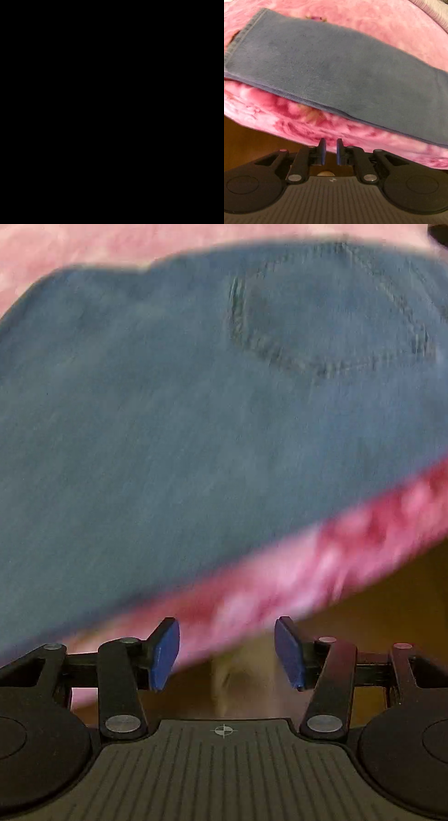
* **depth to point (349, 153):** 4.2 inches
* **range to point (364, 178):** 2.4 inches
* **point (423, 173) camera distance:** 2.3 inches
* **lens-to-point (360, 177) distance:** 2.5 inches
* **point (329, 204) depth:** 1.8 inches
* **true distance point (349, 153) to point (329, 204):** 2.5 inches
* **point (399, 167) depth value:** 2.6 inches
